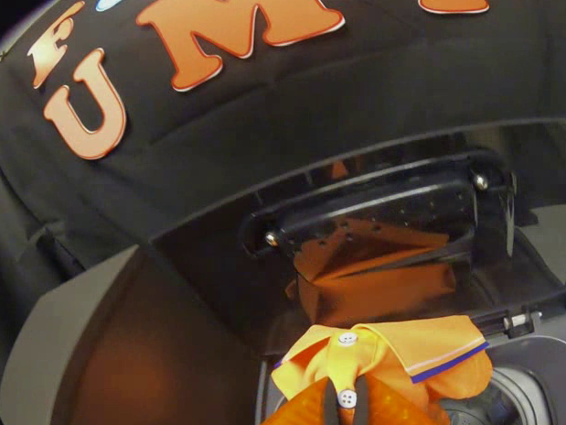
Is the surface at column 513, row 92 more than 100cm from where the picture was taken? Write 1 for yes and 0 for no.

0

